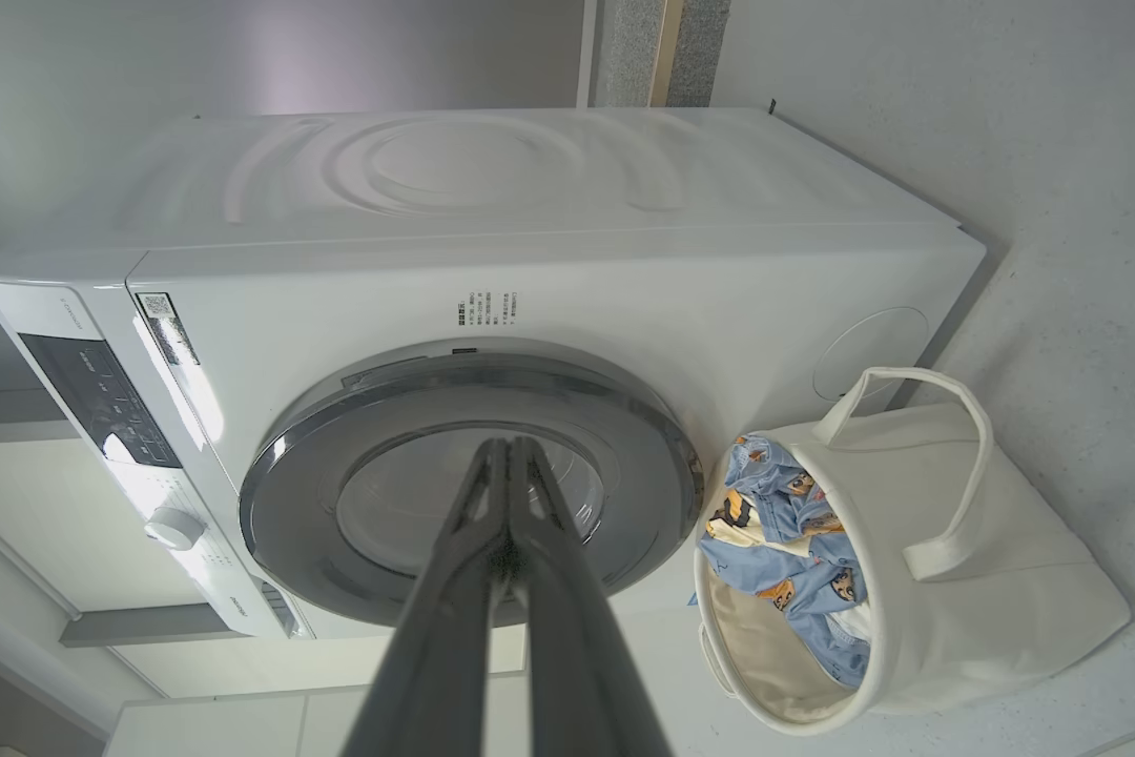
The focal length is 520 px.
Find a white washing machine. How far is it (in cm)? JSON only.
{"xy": [333, 295], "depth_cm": 39.9}
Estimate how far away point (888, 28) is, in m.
0.55
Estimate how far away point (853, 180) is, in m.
0.54
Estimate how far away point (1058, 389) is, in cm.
40.8
